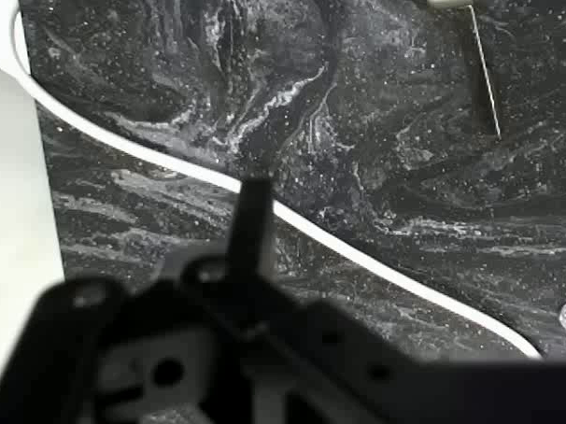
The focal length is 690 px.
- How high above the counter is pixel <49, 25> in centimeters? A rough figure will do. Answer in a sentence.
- It's 0 cm up.
